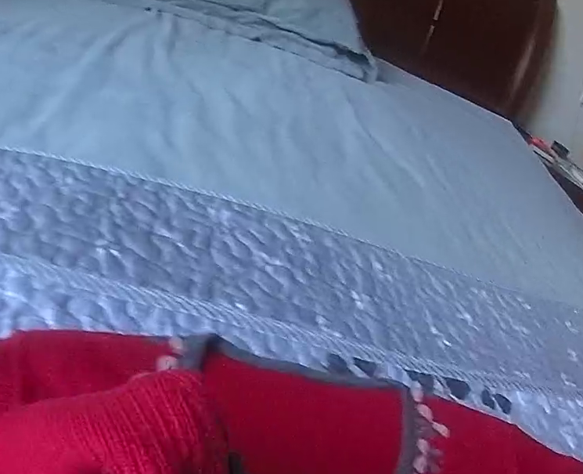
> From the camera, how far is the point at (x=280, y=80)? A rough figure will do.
83 centimetres
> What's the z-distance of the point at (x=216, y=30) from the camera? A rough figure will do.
97 centimetres
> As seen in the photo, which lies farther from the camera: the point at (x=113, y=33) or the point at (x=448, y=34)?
The point at (x=448, y=34)
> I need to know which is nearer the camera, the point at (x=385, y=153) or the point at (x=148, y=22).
The point at (x=385, y=153)
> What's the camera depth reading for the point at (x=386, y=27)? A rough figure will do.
145 centimetres
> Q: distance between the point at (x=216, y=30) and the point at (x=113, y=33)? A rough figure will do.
27 centimetres
